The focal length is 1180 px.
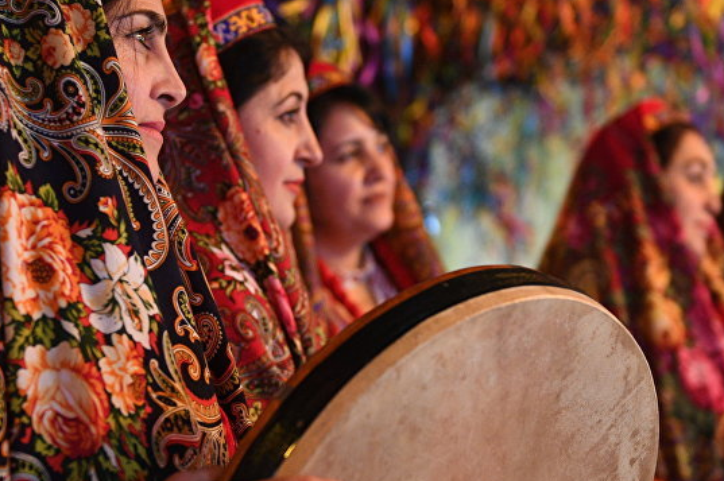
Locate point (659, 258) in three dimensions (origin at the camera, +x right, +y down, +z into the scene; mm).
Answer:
(589, 34, 2343)

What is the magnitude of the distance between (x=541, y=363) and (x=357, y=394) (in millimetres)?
222

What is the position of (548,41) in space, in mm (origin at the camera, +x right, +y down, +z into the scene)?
(625, -671, 3957)

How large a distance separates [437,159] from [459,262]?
2485 millimetres

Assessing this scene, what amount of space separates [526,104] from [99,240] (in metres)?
3.67

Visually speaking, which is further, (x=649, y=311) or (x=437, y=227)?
(x=437, y=227)

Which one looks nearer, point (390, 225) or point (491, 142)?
point (390, 225)

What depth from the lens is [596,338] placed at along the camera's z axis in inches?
42.9

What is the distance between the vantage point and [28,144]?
3.04 feet

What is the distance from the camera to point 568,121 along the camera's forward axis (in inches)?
216

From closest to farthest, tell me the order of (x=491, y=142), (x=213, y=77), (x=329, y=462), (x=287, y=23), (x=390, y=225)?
(x=329, y=462)
(x=213, y=77)
(x=287, y=23)
(x=390, y=225)
(x=491, y=142)

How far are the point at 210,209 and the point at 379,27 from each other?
6.92ft

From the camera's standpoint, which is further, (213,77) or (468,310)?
(213,77)

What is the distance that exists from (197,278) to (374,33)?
7.43ft

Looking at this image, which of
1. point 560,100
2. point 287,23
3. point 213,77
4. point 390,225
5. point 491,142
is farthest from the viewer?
point 491,142

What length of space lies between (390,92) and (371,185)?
1.34 metres

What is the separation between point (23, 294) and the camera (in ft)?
2.94

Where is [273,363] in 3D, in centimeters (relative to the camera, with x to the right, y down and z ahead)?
(-10, 14, 136)

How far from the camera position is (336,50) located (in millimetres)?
3193

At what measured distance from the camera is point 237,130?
1.53 metres

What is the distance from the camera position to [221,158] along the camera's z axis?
1506 mm

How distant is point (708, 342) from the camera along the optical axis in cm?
234

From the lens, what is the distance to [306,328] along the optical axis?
150 cm
